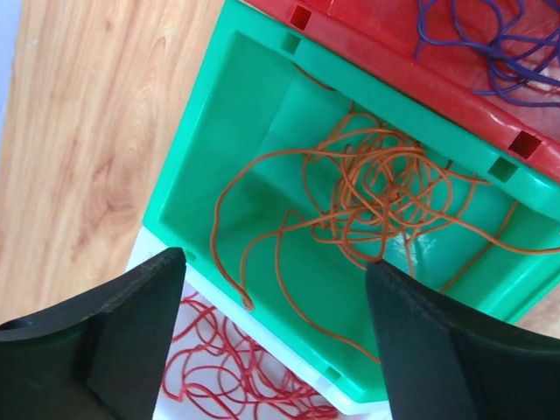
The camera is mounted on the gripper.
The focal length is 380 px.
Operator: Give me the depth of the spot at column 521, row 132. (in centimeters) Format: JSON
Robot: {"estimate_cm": 11.9}
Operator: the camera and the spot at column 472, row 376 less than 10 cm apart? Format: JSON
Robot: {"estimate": true}
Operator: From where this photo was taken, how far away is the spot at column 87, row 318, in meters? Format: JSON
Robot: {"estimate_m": 0.079}
